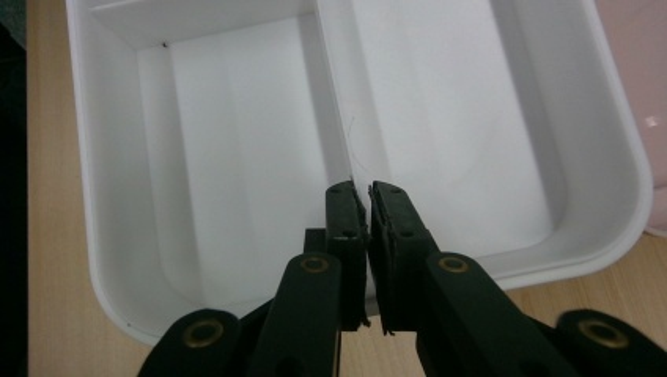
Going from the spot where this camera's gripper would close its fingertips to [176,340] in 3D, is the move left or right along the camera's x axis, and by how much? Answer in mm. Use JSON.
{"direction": "left", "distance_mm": 34}

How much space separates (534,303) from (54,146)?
0.384 meters

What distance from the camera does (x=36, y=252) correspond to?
251mm

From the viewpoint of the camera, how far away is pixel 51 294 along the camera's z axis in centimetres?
24.5

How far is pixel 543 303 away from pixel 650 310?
8.1 cm

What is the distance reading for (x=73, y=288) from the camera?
0.245m

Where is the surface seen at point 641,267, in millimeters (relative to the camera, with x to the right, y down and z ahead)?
(235, 61, 259)

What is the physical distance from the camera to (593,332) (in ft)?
0.186

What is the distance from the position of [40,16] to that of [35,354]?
0.879ft

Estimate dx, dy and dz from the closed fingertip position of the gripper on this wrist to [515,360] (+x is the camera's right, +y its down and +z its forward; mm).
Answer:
(17, 18, -64)

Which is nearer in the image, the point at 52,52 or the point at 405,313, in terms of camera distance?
the point at 405,313

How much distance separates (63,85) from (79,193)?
0.303 feet

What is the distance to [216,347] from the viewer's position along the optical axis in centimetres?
5.3

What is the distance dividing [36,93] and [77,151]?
6.3 cm

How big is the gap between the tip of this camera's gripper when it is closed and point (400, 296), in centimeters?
3.8

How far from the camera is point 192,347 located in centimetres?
5.3

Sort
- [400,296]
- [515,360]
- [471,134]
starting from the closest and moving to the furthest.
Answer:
[515,360] → [400,296] → [471,134]

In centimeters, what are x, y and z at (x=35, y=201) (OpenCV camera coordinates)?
(-22.6, 1.0, 25.8)

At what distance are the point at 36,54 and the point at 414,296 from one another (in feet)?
1.169

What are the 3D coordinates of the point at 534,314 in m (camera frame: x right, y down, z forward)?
(0.148, 0.093, 0.250)

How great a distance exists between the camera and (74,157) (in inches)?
10.35

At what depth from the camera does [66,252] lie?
0.821ft

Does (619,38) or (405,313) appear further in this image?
(619,38)

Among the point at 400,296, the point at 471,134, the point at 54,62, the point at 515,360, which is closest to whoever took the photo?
the point at 515,360

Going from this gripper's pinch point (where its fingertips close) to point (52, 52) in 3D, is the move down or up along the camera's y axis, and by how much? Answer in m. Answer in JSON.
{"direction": "up", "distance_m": 0.118}

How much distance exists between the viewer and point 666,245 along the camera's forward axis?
0.263 m

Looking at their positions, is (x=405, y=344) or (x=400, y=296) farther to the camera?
(x=405, y=344)
